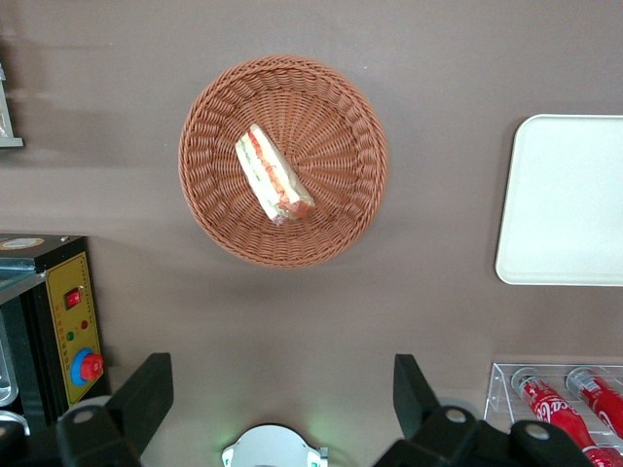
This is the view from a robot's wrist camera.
The sandwich is approximately 6 centimetres in width.
The basket is roughly 29 centimetres across.
Of the two, the basket and the sandwich, the one nearest the camera is the sandwich.
The distance between the lens and the red button is 58 centimetres.
Between the basket located at x=209, y=208 and the red button located at x=74, y=299, the distance is 26 centimetres.
